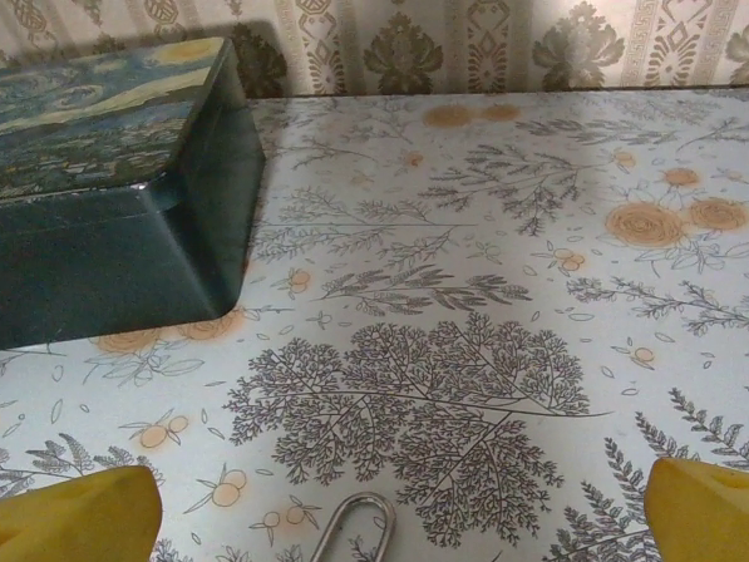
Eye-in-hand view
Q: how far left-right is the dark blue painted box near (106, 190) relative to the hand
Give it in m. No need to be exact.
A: left by 0.12 meters
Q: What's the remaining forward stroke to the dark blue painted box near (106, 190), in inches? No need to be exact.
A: 5 inches
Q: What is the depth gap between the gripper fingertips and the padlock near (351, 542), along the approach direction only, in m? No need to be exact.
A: 0.05 meters
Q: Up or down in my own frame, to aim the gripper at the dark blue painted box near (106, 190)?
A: up
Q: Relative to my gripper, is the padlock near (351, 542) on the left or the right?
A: left
